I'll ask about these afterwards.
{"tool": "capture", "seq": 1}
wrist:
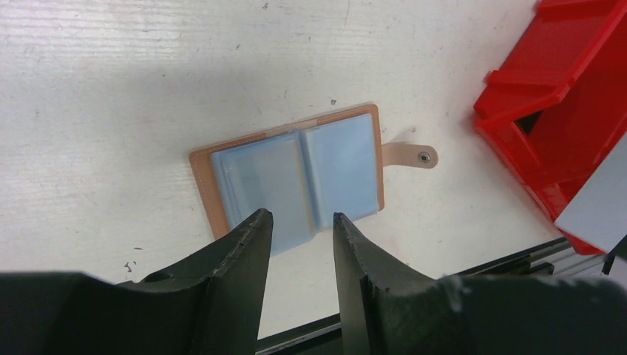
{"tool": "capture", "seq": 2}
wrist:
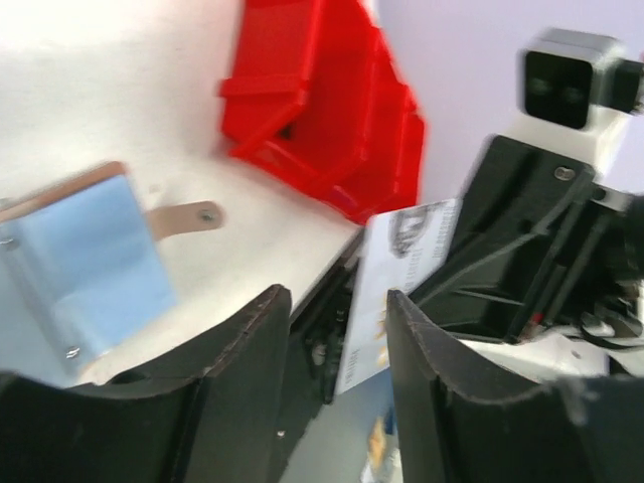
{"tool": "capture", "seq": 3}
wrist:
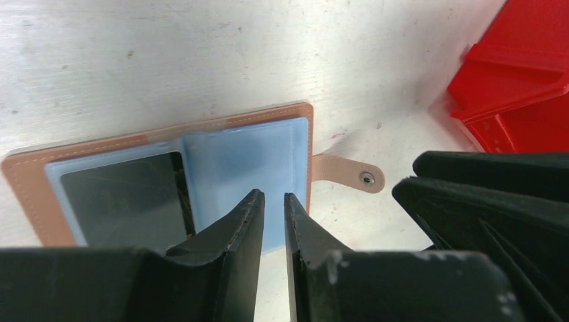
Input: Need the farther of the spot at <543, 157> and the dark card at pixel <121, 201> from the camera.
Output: The dark card at pixel <121, 201>.
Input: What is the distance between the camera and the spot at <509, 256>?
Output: 0.113 m.
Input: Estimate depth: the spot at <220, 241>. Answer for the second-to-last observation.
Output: 0.373 m.
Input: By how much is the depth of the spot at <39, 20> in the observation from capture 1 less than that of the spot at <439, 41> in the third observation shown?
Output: 0.054 m.
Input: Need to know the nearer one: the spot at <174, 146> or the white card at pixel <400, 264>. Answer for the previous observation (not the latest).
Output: The white card at pixel <400, 264>.
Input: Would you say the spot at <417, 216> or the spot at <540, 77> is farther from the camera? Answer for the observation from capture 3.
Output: The spot at <540, 77>.
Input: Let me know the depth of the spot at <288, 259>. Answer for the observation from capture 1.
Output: 0.294 m.
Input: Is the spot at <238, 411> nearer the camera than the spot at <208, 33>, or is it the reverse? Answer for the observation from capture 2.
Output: The spot at <238, 411>.
